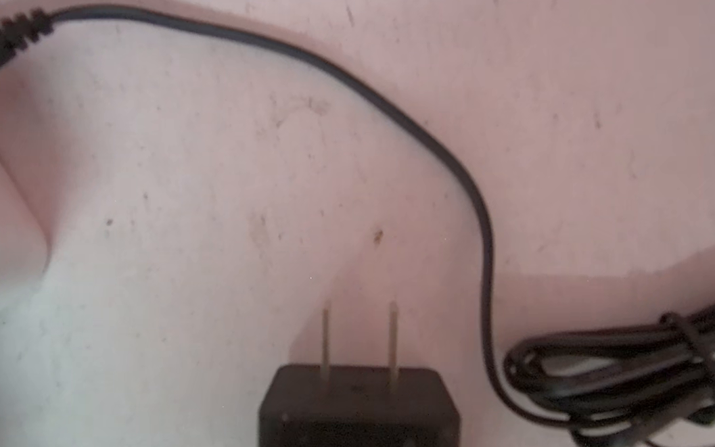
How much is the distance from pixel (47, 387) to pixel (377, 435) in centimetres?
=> 7.8cm
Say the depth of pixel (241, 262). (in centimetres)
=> 9.9cm
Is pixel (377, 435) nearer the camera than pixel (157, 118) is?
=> yes
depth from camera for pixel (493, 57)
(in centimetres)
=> 9.7cm
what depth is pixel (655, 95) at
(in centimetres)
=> 9.6cm
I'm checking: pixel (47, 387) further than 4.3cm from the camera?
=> yes
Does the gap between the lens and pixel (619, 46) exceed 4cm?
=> yes
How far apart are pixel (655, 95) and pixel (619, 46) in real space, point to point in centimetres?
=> 1.2cm
